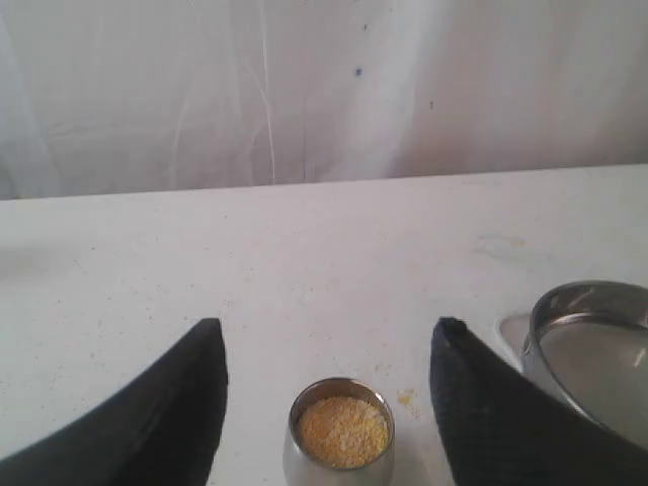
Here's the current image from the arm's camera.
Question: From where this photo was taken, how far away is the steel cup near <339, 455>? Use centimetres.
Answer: 30.4 cm

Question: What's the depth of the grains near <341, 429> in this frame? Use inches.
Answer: 12.6 in

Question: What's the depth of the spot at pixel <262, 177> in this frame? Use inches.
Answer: 31.4 in

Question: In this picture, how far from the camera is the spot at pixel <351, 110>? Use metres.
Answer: 0.757 m

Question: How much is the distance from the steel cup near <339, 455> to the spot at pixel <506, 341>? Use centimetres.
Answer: 23.1 cm

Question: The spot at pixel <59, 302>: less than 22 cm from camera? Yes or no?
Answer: no

